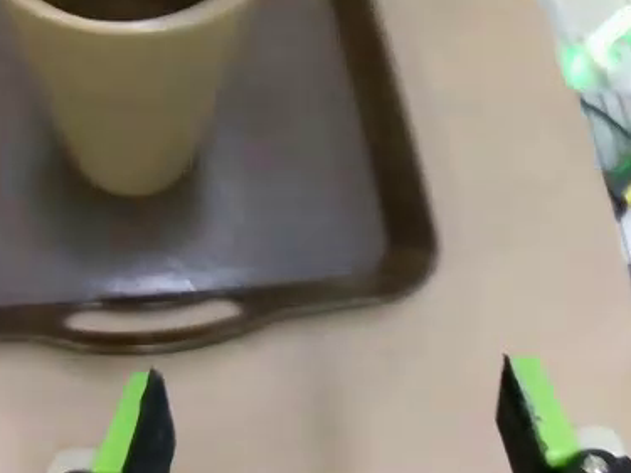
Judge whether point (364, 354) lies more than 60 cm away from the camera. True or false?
false

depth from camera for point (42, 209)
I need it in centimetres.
The depth is 28.3 cm.

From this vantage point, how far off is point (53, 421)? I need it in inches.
10.2 in from the camera.

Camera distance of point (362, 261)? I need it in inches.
Maybe 12.6 in.

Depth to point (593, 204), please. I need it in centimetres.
It's 37.9 cm away.

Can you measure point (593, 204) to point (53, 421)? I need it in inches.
Looks like 13.6 in.

